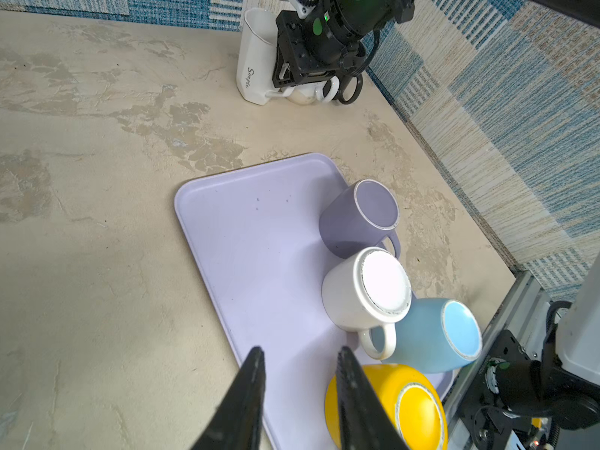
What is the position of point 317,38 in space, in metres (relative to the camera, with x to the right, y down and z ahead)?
(0.021, -0.204, 0.288)

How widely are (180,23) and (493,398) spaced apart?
0.800m

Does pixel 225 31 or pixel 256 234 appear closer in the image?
pixel 256 234

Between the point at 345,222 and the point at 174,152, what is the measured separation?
0.815 feet

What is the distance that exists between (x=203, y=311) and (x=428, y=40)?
0.718 metres

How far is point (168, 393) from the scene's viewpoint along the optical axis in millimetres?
240

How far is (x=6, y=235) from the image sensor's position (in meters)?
0.241

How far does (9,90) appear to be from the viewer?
294mm

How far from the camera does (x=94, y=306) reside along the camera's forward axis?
245 millimetres

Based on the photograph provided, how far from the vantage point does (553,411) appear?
0.992ft

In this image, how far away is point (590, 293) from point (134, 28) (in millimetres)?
685

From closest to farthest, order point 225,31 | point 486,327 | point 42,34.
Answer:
point 42,34 < point 486,327 < point 225,31

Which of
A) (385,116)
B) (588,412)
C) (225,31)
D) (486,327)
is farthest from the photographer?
(385,116)

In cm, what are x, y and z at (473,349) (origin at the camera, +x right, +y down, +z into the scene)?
(18.3, 12.3, 26.7)

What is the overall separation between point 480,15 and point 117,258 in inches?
29.37

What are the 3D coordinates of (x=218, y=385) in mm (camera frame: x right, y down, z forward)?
(-82, 150, 258)

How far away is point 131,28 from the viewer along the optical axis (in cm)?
40.9

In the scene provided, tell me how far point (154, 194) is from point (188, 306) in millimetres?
135

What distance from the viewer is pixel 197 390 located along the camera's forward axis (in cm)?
25.0

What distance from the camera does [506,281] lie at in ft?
1.719

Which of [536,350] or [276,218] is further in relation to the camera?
[536,350]

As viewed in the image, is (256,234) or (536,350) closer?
(256,234)

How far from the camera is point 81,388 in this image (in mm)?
220
